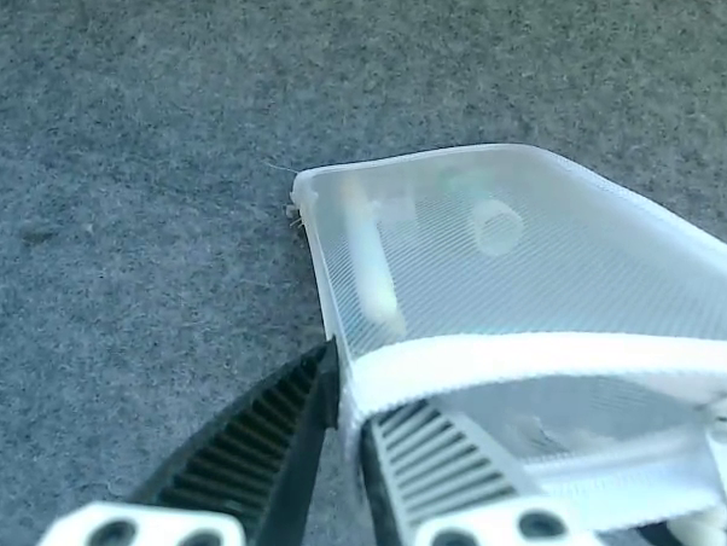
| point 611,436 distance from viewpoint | 12 centimetres |
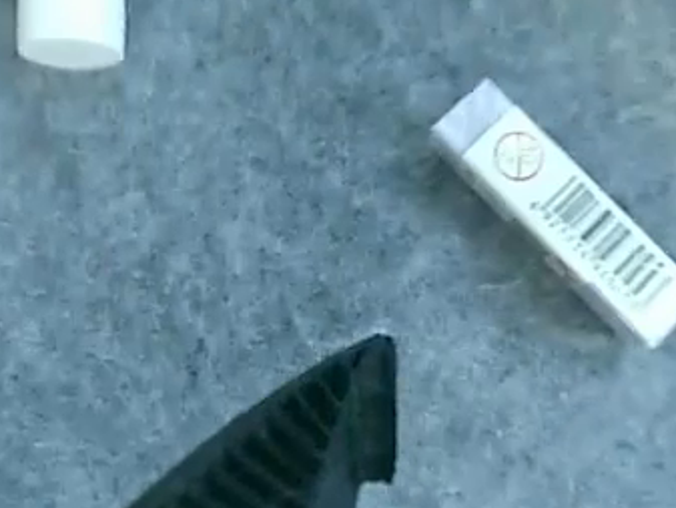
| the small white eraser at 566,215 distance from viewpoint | 17 centimetres |
